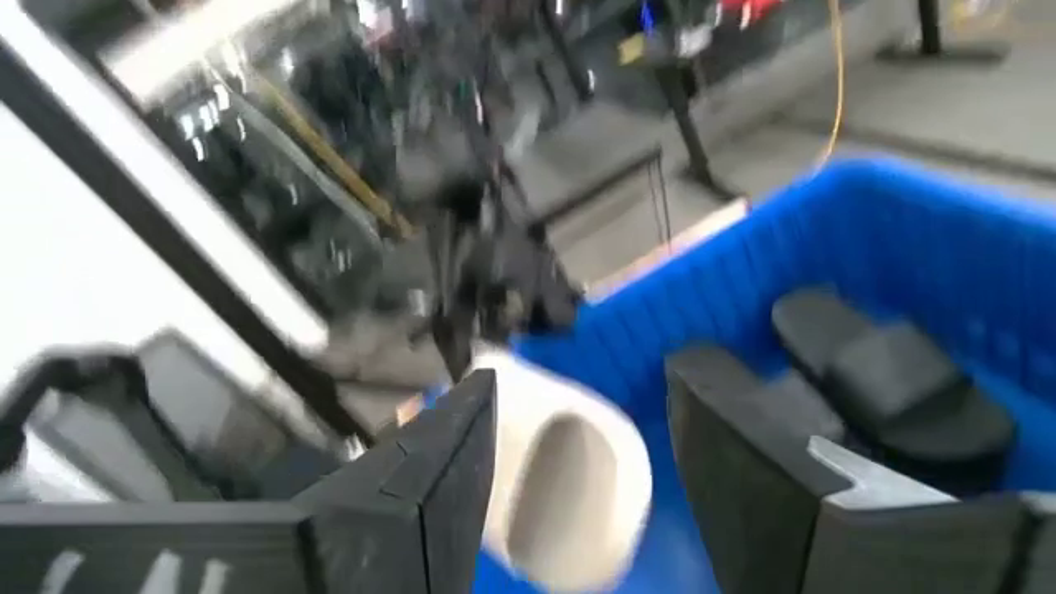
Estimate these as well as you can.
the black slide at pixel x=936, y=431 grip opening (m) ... 0.105
